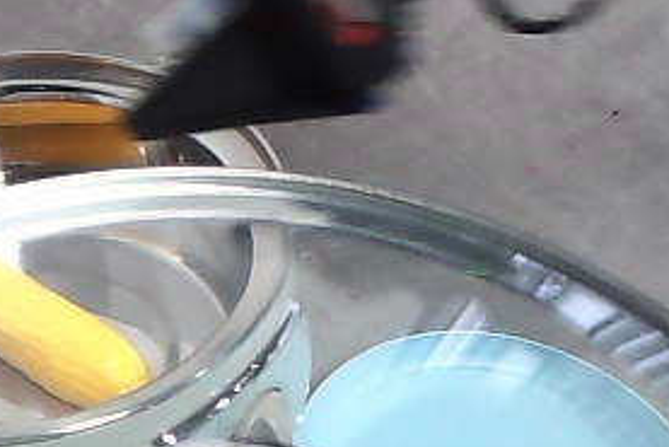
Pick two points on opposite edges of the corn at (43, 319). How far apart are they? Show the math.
Real size: about 3.3 cm
Edge pixels: (15, 365), (59, 295)
Size in pixels = sqrt((59 - 15)^2 + (365 - 295)^2) = 83 px
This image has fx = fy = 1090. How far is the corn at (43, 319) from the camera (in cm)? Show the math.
Distance = focal length * real size / size in pixels = 1090 * 3.3 / 83 = 43.3 cm
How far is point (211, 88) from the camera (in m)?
0.40
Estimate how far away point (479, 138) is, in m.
0.72
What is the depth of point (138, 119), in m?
0.45
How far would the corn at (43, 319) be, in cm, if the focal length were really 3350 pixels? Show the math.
Distance = focal length * real size / size in pixels = 3350 * 3.3 / 83 = 133.2 cm
